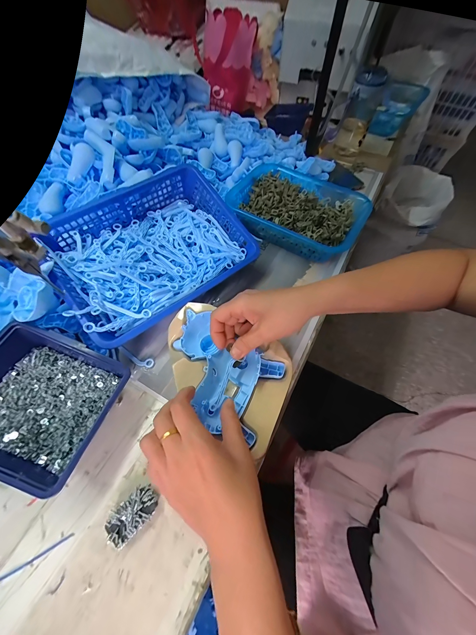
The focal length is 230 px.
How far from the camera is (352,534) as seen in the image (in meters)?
0.28

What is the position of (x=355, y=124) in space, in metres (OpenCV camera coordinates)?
(0.332, -0.548, 0.659)

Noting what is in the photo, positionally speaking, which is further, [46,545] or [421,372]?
[421,372]

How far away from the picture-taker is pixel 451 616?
0.433 feet

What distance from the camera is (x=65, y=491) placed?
27.4 cm

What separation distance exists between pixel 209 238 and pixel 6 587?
48.8cm

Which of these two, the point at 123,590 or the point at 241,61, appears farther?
the point at 241,61

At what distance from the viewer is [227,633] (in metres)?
0.16

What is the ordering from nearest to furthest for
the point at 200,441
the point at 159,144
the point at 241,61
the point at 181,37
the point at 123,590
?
1. the point at 200,441
2. the point at 123,590
3. the point at 159,144
4. the point at 241,61
5. the point at 181,37

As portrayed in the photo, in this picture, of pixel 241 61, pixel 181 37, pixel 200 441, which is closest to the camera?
pixel 200 441

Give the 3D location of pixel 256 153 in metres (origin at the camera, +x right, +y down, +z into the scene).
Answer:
(0.044, -0.392, 0.553)

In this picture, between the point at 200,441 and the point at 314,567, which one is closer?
the point at 200,441

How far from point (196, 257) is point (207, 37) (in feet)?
2.36

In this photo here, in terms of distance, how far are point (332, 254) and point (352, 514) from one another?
378mm

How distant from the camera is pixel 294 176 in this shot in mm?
510

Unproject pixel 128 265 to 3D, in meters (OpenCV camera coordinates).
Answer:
(-0.170, -0.081, 0.360)

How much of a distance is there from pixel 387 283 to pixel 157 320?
30.8 cm

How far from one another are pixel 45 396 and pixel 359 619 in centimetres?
45.2

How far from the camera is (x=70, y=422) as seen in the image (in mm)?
284

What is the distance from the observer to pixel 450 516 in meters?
0.16

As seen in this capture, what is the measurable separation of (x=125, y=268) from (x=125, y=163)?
223 millimetres

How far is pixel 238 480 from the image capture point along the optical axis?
195 millimetres

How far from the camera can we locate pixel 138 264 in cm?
36.8
